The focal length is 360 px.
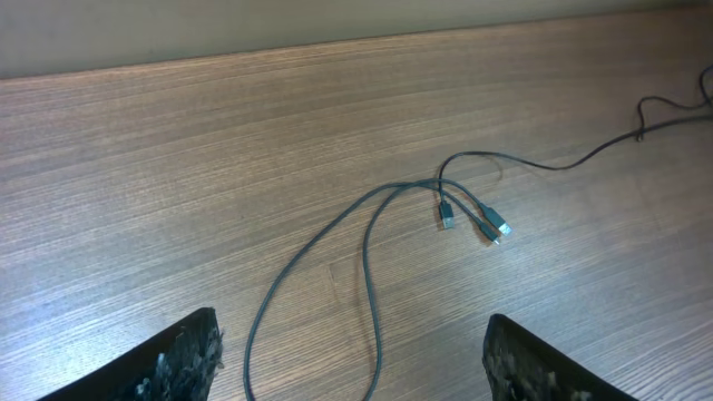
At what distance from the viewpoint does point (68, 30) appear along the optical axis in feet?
1.171

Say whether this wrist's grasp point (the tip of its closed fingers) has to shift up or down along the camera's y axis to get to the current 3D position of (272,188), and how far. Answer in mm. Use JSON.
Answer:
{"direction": "up", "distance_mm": 48}

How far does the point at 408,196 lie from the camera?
0.436 metres

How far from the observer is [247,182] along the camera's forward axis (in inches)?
15.64

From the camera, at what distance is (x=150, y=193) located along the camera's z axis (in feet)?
1.214

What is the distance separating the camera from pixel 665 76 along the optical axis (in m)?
0.633

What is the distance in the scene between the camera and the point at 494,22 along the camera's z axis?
0.574m

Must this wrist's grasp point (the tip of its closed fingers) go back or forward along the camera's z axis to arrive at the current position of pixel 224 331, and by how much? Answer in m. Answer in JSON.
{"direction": "forward", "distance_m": 0.249}

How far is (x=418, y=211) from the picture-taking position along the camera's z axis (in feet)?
1.422

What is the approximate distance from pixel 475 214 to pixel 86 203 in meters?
0.426

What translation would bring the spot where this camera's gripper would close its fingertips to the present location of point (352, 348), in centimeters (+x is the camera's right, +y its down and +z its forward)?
(-0.4, 11.5, 27.1)

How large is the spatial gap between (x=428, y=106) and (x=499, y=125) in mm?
108

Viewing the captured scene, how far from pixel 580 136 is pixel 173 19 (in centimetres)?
56.4

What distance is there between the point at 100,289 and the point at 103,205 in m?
0.082

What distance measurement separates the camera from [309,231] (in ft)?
1.297

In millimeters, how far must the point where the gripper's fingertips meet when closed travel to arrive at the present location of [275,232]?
304

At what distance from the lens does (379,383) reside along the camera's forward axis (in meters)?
0.361

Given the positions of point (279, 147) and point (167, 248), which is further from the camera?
point (279, 147)

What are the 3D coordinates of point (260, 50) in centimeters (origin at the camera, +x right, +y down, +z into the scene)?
(-12.3, -19.1, 45.5)

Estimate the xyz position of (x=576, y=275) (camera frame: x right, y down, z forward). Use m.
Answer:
(0.279, 0.094, 0.456)

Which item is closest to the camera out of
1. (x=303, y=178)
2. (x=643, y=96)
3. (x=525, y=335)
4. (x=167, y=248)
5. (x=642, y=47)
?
(x=525, y=335)

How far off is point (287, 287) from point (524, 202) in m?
0.321

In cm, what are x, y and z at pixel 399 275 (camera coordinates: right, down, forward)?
(4.7, 8.2, 40.2)

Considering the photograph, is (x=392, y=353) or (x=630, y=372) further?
(x=630, y=372)

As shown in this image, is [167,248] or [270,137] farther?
[270,137]

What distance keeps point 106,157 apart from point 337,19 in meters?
0.314

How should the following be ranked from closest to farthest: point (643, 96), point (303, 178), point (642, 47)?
1. point (303, 178)
2. point (643, 96)
3. point (642, 47)
